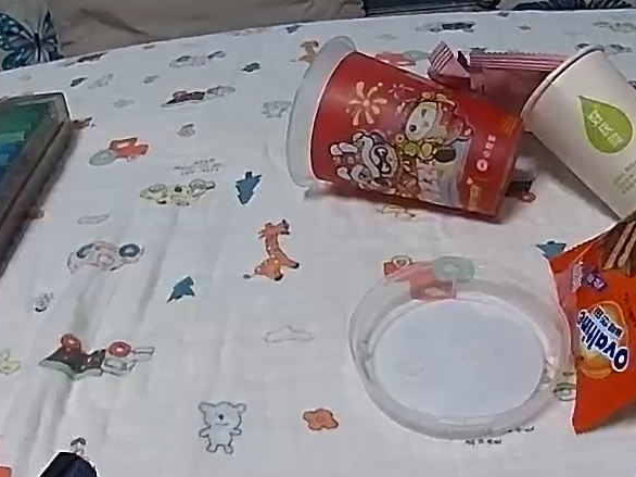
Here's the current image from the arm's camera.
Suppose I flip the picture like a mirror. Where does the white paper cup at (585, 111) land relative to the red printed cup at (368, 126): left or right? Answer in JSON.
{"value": "left"}
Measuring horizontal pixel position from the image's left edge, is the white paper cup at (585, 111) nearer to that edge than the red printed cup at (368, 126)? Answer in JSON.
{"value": "no"}
